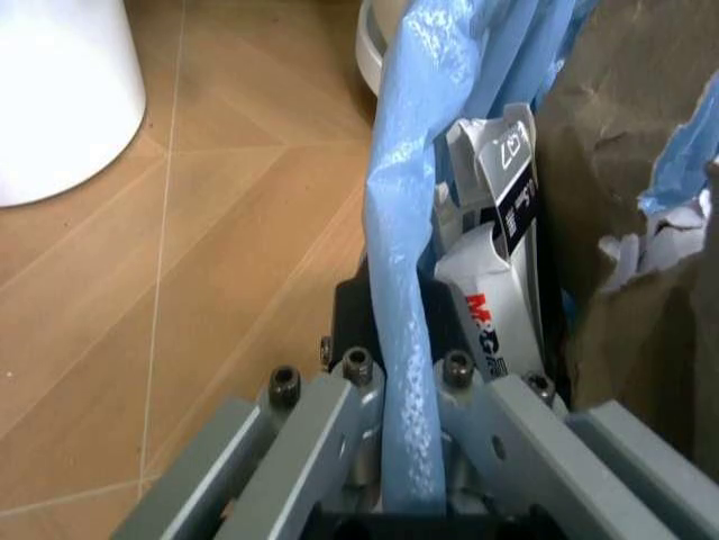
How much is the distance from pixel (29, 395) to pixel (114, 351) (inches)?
The distance is about 3.6 in.

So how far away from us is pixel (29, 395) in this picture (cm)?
Pixel (29, 395) sits about 42.4 cm away.

